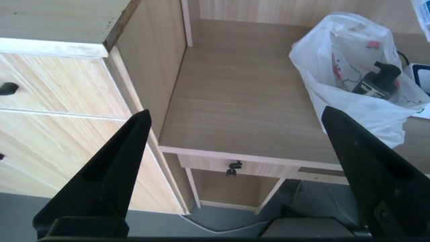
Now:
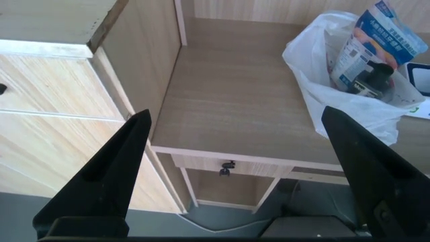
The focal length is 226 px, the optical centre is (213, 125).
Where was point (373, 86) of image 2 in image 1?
[380, 87]
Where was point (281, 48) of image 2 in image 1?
[286, 49]
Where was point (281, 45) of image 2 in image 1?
[287, 46]
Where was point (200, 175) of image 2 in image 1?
[204, 176]
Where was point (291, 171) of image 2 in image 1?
[298, 171]
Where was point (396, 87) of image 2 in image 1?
[402, 88]
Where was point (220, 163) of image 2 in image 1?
[227, 163]
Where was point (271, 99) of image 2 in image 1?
[278, 99]
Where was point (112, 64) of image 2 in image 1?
[125, 64]
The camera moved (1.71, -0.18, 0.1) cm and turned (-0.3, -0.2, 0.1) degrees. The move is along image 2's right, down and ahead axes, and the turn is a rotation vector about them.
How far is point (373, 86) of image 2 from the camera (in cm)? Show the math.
Same point in image 1: (380, 87)
Lens distortion: small
Corrected for the turn = (380, 87) rotated by (0.3, 0.2, -0.1) degrees = (381, 85)
Shift in x = 381 - 373 = 8 px, too small to triangulate
Depth ~ 41.4 cm
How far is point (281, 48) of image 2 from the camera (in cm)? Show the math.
Same point in image 1: (286, 49)
Lens distortion: small
Corrected for the turn = (286, 49) rotated by (0.3, 0.2, -0.1) degrees = (287, 47)
Shift in x = 287 - 281 = 6 px, too small to triangulate
Depth ~ 62.0 cm
